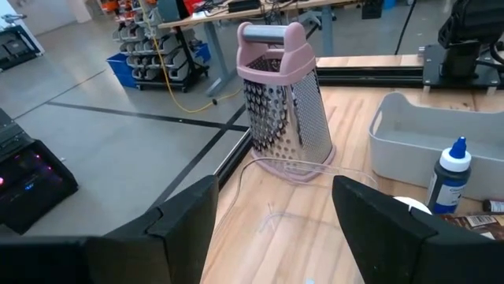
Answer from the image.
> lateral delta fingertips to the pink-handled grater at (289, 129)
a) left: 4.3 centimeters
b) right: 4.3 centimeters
b) right: 4.3 centimeters
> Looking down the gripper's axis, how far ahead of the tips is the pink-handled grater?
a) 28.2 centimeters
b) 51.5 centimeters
a) 28.2 centimeters
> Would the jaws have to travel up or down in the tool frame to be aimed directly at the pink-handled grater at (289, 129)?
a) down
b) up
a) down
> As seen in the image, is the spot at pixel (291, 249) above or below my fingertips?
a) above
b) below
b) below
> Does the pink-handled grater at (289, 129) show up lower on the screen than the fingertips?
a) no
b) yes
a) no
